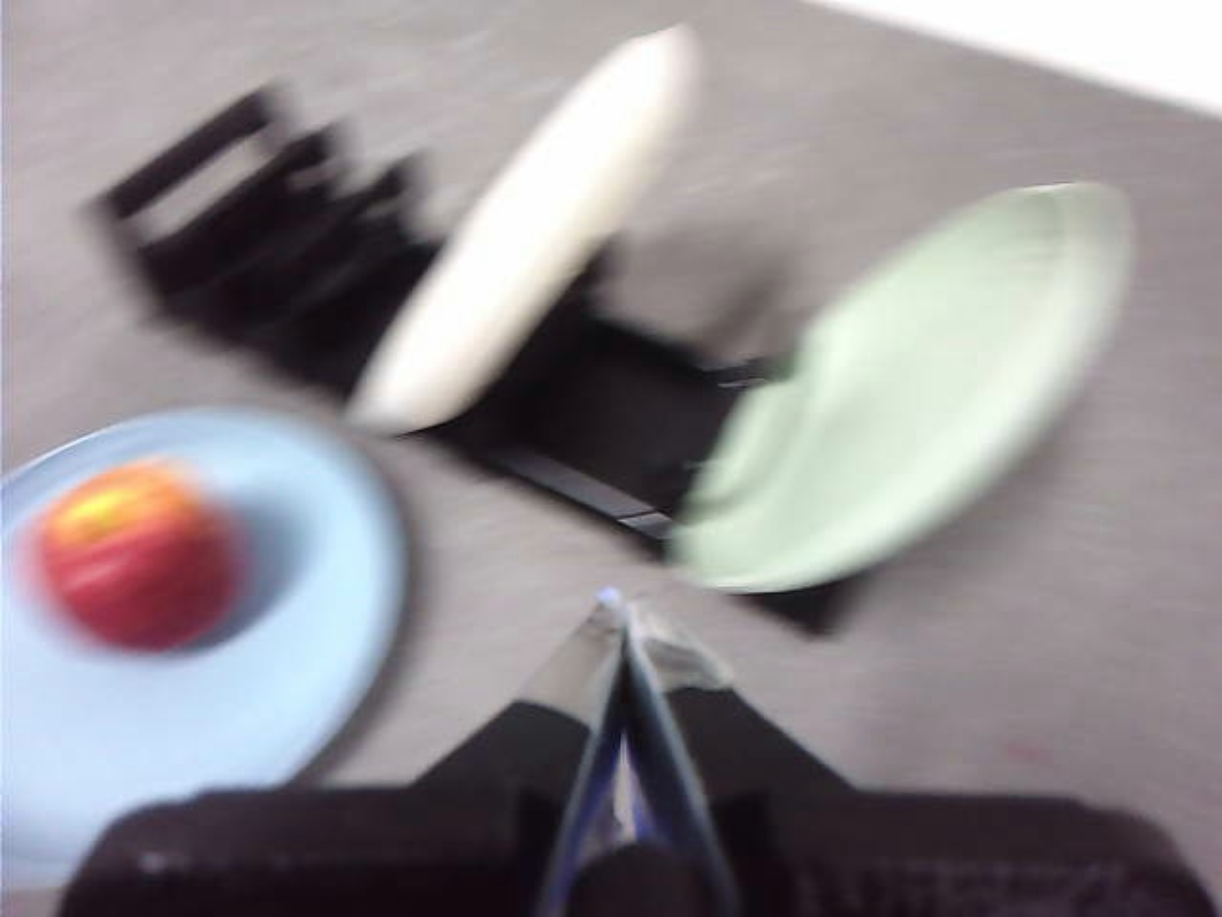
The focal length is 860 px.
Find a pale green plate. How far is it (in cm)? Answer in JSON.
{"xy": [948, 358], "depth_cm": 34.7}
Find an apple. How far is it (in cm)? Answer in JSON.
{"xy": [138, 553], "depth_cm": 31.2}
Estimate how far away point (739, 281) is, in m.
0.513
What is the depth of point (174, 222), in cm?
51.5
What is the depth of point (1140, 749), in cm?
35.9
